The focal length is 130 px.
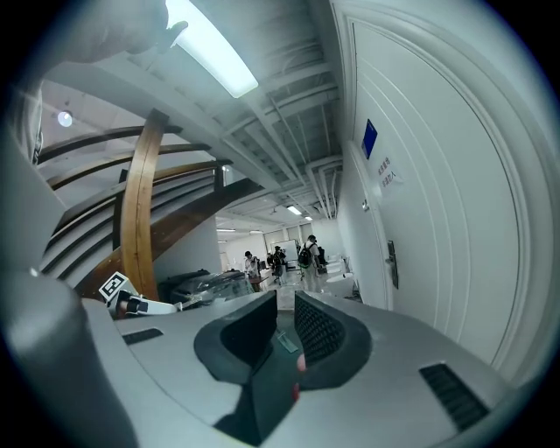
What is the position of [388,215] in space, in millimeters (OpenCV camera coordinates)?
(685, -70, 726)

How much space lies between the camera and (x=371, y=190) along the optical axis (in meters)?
0.903

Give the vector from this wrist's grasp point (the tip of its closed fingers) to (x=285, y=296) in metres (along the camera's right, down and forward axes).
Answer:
(0.084, 2.033, 3.554)

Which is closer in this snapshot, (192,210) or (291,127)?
(192,210)

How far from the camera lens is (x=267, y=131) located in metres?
1.067

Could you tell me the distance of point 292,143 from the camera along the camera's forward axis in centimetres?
160.6

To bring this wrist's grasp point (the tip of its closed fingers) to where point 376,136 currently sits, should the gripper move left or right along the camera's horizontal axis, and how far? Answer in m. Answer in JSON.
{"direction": "right", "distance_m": 0.515}

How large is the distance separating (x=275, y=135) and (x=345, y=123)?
0.656 meters

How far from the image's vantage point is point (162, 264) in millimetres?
1483

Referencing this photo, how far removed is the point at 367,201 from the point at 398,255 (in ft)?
1.724

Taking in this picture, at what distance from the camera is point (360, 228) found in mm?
1654

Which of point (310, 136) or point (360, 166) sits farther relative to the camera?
point (310, 136)

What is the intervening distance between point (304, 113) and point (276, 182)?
123.0 cm

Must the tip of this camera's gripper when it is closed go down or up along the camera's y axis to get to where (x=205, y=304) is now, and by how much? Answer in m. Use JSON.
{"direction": "down", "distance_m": 0.565}

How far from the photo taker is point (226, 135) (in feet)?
3.405

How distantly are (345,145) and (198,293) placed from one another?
78.41 inches

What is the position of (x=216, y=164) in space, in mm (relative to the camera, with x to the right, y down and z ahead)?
(-672, -621, 1177)

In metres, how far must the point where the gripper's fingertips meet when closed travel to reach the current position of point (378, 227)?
1.086

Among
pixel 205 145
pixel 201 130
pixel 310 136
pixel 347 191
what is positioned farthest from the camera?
pixel 347 191

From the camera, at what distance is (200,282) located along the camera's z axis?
1.044 metres

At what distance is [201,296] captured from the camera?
88.0cm

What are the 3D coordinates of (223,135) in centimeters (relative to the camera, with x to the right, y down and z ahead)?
(-56.8, -87.1, 104.6)

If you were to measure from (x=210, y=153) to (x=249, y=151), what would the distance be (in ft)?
1.790

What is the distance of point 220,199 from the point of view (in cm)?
124.7

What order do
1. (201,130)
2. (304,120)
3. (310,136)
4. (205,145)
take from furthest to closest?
(310,136) → (304,120) → (205,145) → (201,130)

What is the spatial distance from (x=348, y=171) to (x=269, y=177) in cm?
116.4

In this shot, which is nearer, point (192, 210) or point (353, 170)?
point (192, 210)
